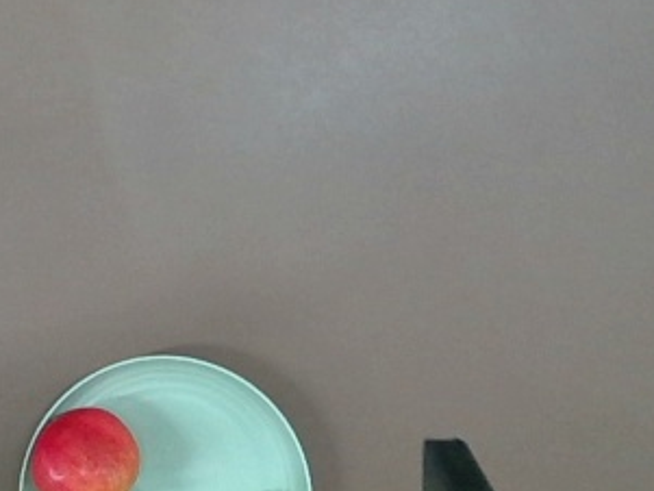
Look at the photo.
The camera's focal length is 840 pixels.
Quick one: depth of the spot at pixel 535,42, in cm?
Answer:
67.1 centimeters.
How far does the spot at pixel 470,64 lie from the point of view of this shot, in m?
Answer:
0.669 meters.
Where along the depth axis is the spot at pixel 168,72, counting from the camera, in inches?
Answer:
25.6 inches.
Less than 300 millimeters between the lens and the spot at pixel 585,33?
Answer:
No.
